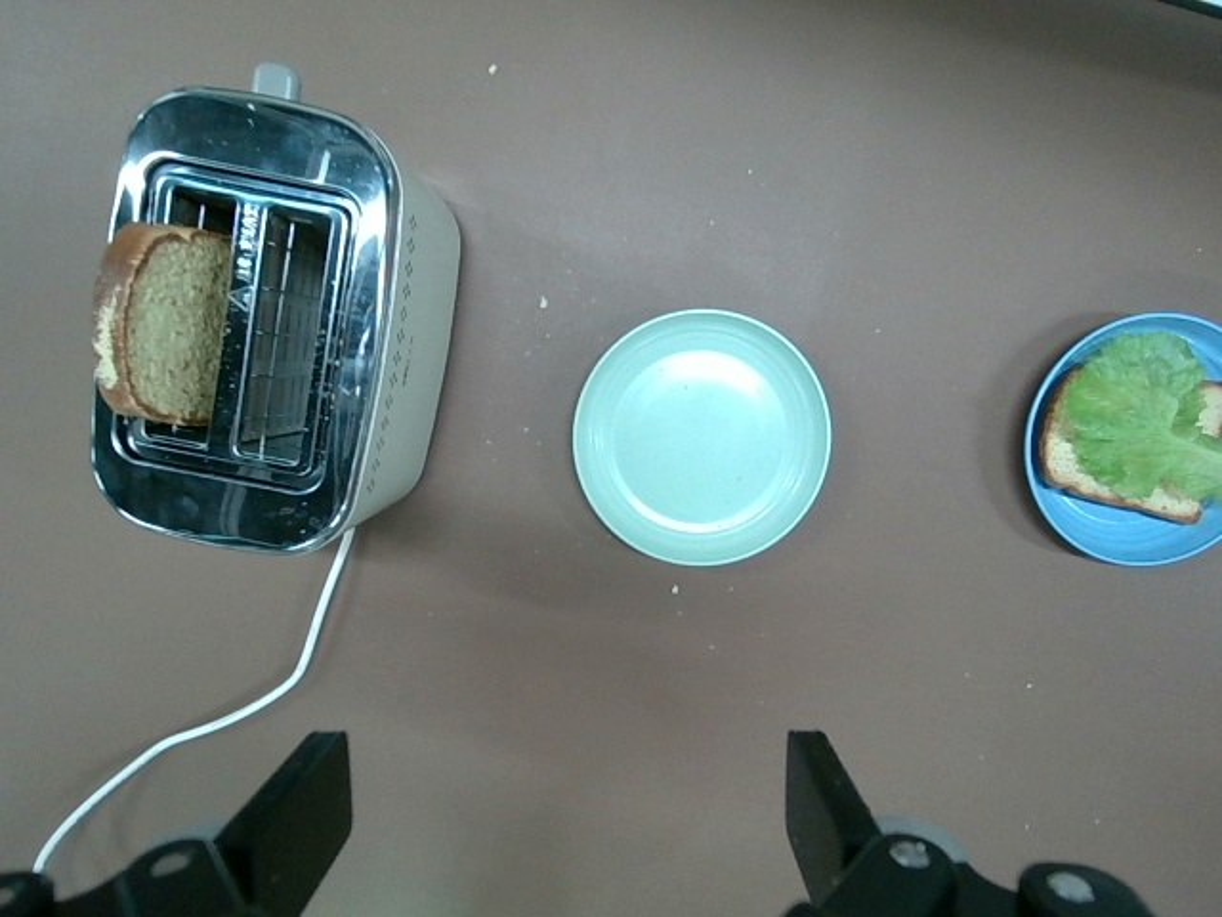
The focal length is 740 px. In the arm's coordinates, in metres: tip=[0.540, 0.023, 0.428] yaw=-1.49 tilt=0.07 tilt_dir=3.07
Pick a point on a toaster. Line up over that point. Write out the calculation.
Toaster: at (312, 444)
Going straight down, the gripper lands at: (610, 462)
Gap right in the image ≈ -0.162 m
Gap up in the image ≈ 0.039 m
Image right, in the arm's axes = (cos(yaw), sin(yaw)) = (cos(-1.49), sin(-1.49)) = (0.081, -0.997)
Image up, in the arm's axes = (-sin(yaw), cos(yaw)) = (0.997, 0.081)
Move = gap right × image right + gap up × image up = -0.162 × (0.081, -0.997) + 0.039 × (0.997, 0.081) = (0.026, 0.165) m
New position = tip + move = (0.540, 0.023) + (0.026, 0.165) = (0.566, 0.188) m
Distance to move = √(0.026² + 0.165²) = 0.167 m
Already lined up (within 0.02 m)? 0.167 ≥ 0.02, so no
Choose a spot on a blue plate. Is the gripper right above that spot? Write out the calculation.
Blue plate: at (701, 421)
Going straight down, the gripper lands at: (610, 462)
Gap right in the image ≈ 0.073 m
Gap up in the image ≈ 0.031 m
Image right, in the arm's axes = (cos(yaw), sin(yaw)) = (cos(-1.49), sin(-1.49)) = (0.081, -0.997)
Image up, in the arm's axes = (-sin(yaw), cos(yaw)) = (0.997, 0.081)
Move = gap right × image right + gap up × image up = 0.073 × (0.081, -0.997) + 0.031 × (0.997, 0.081) = (0.037, -0.070) m
New position = tip + move = (0.540, 0.023) + (0.037, -0.070) = (0.577, -0.047) m
Distance to move = √(0.037² + (-0.070)²) = 0.079 m
Lined up (within 0.02 m)? 0.079 ≥ 0.02, so no
